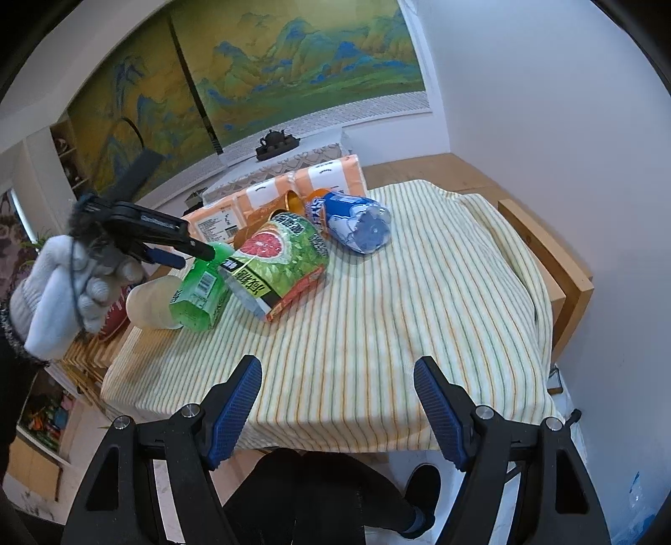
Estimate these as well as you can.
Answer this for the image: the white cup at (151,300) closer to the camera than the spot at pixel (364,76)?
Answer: Yes
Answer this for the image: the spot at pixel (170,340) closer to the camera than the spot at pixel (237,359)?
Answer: No
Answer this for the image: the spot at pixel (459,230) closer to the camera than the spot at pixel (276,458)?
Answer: Yes
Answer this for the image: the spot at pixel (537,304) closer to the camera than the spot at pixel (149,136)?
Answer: Yes
